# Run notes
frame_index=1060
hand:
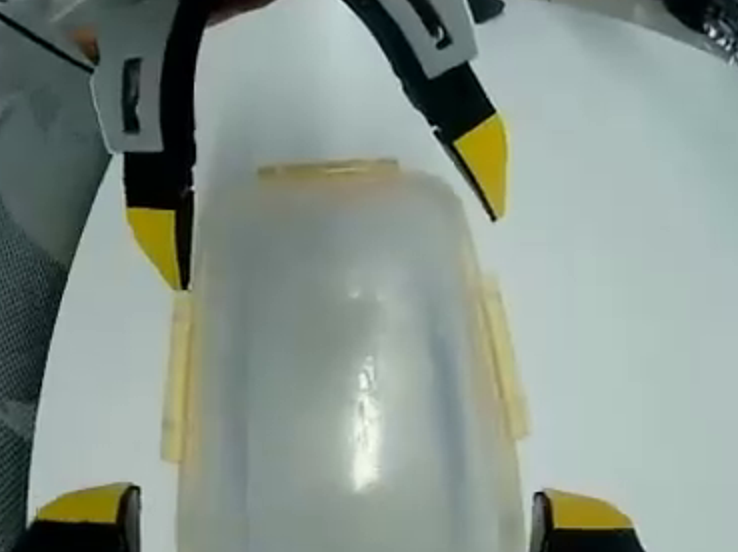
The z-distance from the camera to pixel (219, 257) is two hundred thirty-eight millimetres.
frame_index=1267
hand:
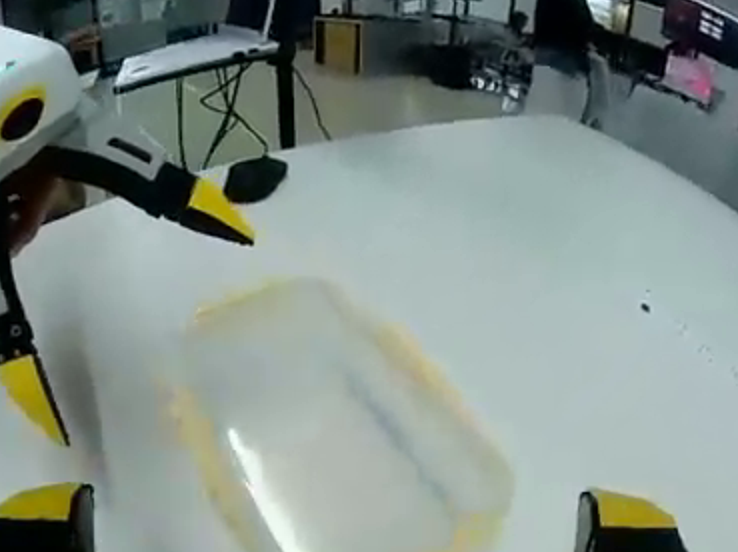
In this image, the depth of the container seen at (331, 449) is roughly two hundred thirty-nine millimetres.
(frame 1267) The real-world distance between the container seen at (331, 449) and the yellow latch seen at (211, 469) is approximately seventy-four millimetres.
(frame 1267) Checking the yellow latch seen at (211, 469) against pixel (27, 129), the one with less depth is pixel (27, 129).
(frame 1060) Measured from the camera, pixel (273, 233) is two hundred forty-six millimetres away.
